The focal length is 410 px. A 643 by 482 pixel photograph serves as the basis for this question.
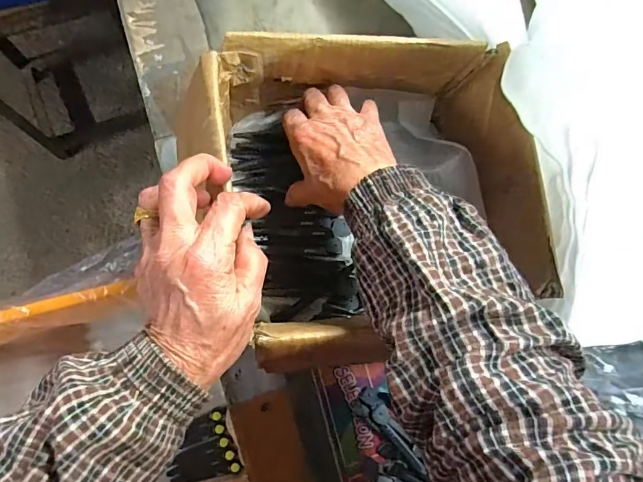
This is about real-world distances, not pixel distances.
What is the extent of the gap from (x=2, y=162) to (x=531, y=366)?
1262 millimetres

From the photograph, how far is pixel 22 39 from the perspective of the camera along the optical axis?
40.72 inches

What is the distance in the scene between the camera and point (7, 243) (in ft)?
3.26

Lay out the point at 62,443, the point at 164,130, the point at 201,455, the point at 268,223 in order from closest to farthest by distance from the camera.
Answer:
the point at 62,443 → the point at 268,223 → the point at 164,130 → the point at 201,455

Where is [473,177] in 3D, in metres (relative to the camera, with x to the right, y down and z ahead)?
(0.138, -0.058, 0.377)

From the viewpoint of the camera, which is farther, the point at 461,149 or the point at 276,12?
the point at 276,12

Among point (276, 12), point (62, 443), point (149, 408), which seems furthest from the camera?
point (276, 12)

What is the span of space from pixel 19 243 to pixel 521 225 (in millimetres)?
1119

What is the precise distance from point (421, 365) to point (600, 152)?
45.8 cm

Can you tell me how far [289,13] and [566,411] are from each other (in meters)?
0.47

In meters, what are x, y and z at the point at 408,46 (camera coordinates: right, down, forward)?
(0.068, -0.152, 0.324)

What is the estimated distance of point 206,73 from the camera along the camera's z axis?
291mm

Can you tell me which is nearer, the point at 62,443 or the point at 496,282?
the point at 62,443

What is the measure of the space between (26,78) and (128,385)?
44.02 inches

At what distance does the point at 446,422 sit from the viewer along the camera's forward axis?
0.20m

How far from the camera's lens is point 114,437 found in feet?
0.67

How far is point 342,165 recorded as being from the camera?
0.29 m

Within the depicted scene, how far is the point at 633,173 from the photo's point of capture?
1.651ft

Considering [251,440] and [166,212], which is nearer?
[166,212]

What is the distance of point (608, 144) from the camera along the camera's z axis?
51.8 cm

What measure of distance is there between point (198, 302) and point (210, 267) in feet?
0.07

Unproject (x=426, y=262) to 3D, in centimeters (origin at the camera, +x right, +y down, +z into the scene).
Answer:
(5.5, 1.1, 21.9)

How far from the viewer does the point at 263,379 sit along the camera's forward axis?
400 millimetres
